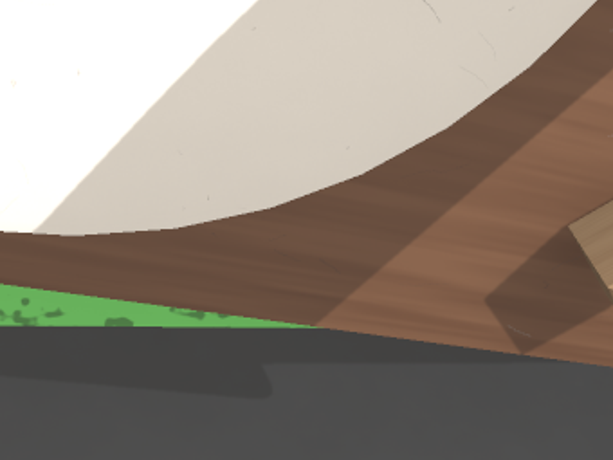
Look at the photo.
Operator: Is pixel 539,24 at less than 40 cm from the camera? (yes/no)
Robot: yes
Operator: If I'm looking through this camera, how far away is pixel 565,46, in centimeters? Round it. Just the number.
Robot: 23
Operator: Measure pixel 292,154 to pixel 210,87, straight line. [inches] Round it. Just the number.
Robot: 1
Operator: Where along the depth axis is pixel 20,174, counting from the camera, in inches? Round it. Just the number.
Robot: 8
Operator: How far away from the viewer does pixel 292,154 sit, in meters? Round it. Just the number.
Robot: 0.21
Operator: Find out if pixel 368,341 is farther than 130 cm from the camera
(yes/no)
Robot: no
